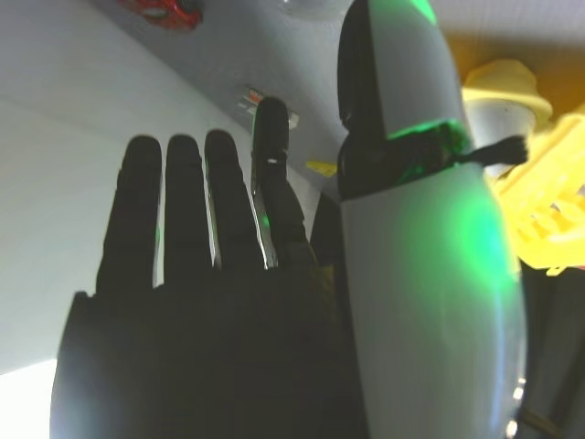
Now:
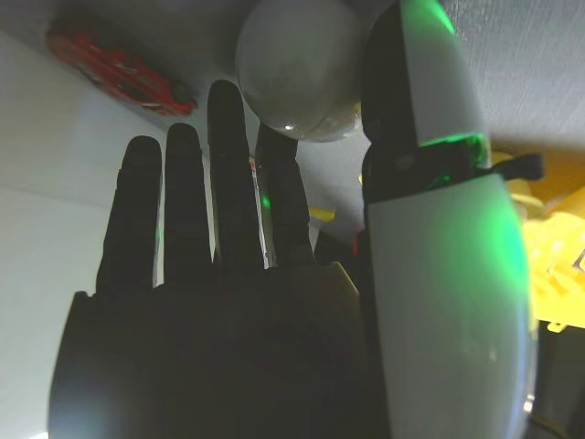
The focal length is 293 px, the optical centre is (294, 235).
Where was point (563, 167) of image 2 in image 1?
[573, 74]
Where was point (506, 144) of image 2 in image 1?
[518, 46]
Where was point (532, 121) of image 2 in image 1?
[544, 13]
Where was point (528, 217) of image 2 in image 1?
[536, 129]
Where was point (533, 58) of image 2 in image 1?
out of view
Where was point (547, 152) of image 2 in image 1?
[557, 54]
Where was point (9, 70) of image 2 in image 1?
out of view
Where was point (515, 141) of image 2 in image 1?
[526, 42]
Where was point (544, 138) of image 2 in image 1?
[555, 36]
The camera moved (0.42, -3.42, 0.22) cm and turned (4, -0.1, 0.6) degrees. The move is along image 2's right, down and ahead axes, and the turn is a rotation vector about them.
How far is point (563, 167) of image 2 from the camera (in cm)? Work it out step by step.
In image 1: (573, 74)
Lens distortion: too large to triangulate
Depth ≈ 12.2 cm
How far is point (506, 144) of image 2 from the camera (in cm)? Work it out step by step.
In image 1: (518, 46)
Lens distortion: too large to triangulate
Depth ≈ 12.1 cm
